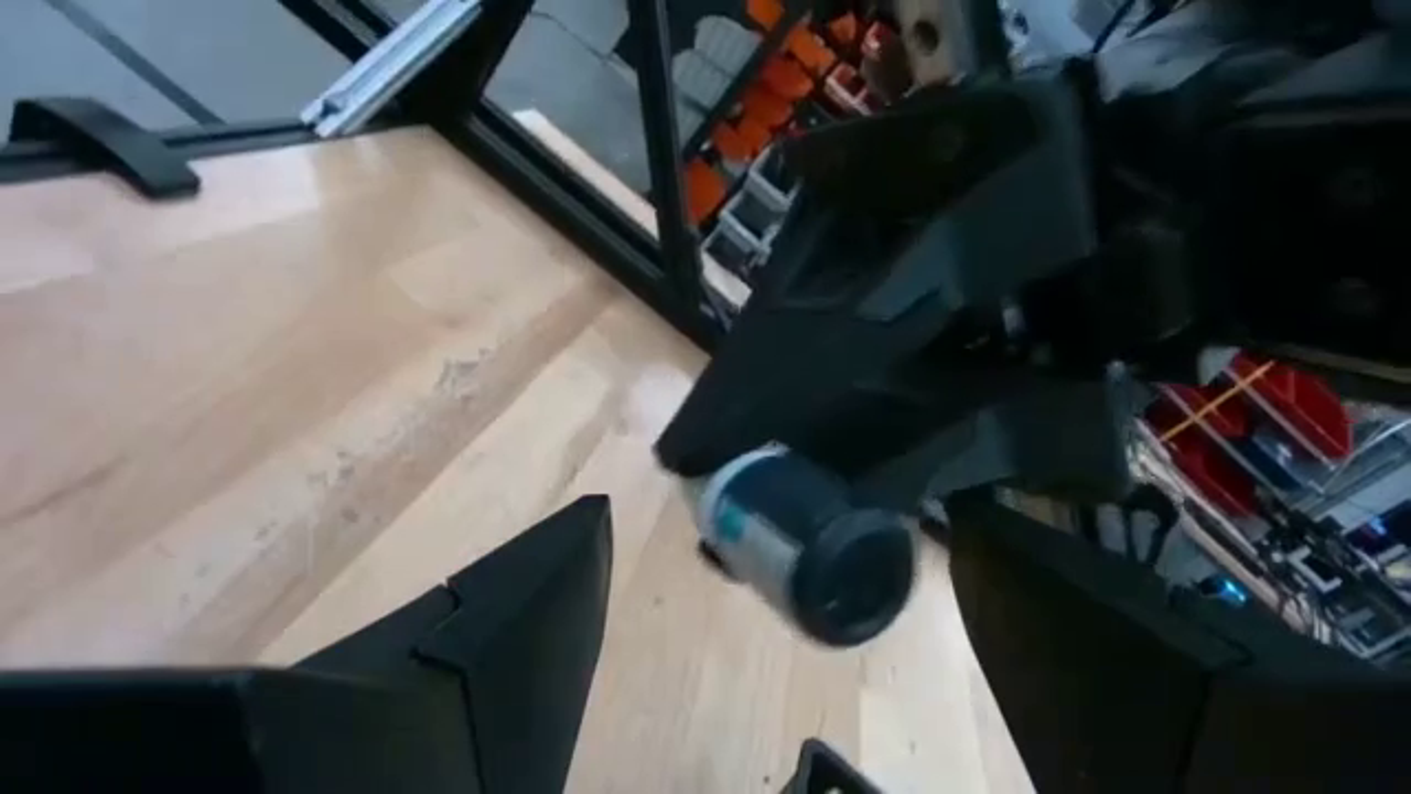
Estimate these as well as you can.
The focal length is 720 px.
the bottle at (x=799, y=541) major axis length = 3.0 cm.
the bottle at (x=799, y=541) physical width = 1.7 cm.
